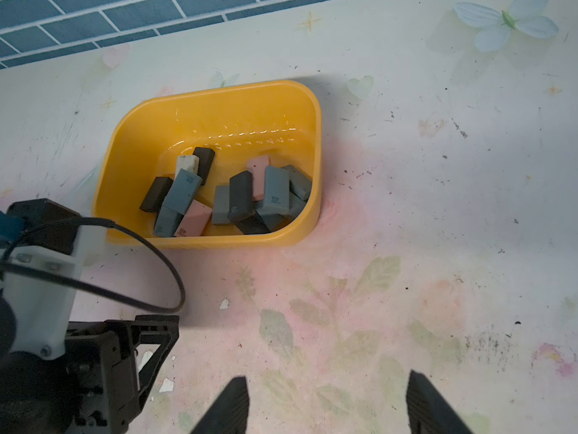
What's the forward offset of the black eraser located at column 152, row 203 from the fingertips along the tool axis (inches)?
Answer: Roughly 10.0 in
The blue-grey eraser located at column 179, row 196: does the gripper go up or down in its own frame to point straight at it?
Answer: Down
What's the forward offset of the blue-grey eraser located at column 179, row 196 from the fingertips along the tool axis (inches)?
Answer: Roughly 9.4 in
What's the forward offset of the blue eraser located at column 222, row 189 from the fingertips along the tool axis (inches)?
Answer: Roughly 10.0 in
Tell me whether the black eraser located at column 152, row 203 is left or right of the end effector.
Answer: Left
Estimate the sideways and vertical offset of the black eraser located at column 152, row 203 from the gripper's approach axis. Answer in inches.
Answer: 8.1 in to the left and 1.8 in down
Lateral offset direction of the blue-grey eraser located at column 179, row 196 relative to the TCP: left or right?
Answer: Left
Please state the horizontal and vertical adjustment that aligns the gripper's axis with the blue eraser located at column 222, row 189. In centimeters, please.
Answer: 11.8 cm to the left and 2.9 cm down
